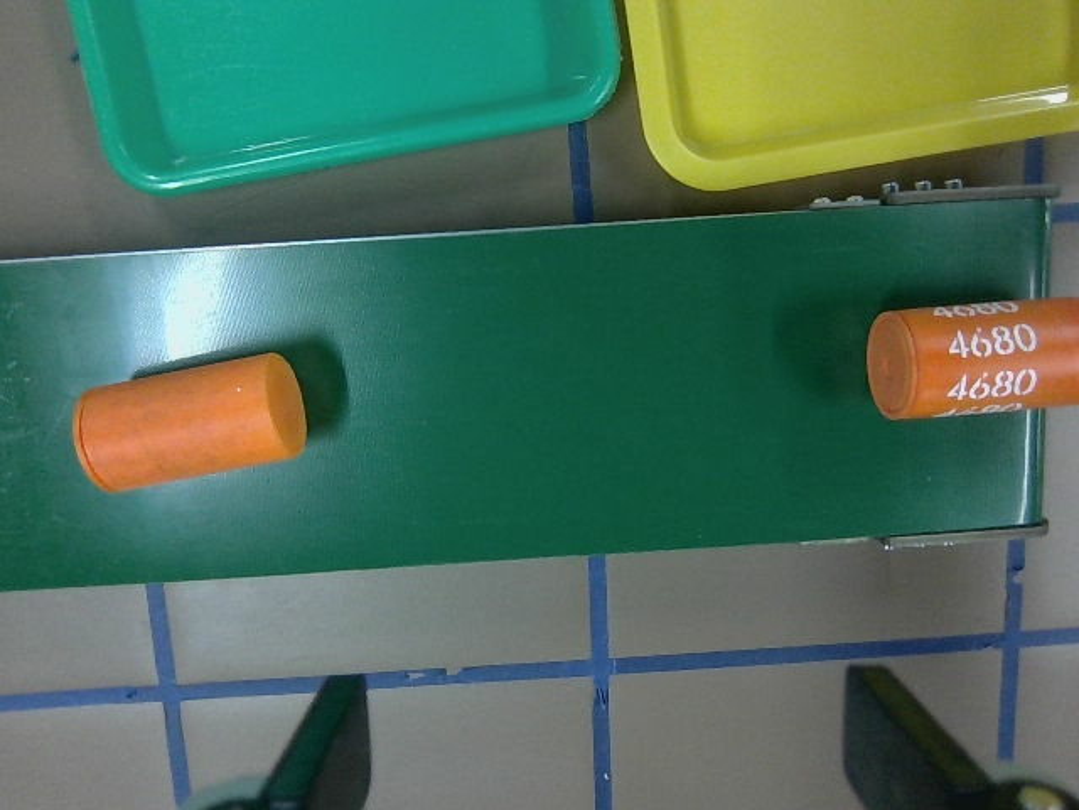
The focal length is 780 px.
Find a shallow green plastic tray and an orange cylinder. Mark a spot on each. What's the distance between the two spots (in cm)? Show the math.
Shallow green plastic tray: at (211, 91), depth ≈ 39.3 cm
Orange cylinder: at (220, 417), depth ≈ 32.4 cm
Gap in the image plane ≈ 16.6 cm
Depth gap = 39.3 - 32.4 = 6.9 cm
Straight-line distance = √(gap in the image plane² + depth gap²) = √(16.6² + 6.9²) = 18.0 cm
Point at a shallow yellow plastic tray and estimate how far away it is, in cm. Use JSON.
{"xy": [762, 91], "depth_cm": 39.8}
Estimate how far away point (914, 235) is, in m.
0.346
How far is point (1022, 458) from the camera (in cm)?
36.3
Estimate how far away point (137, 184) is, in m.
0.377
